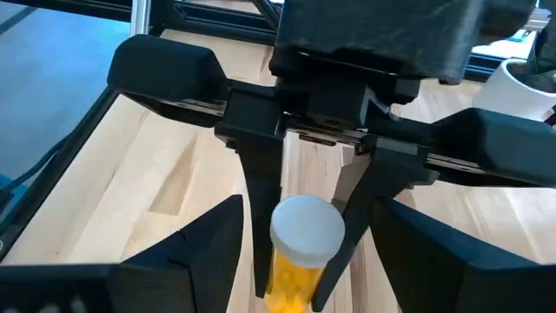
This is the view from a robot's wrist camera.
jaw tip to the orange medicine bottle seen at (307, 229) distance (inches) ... 0.4
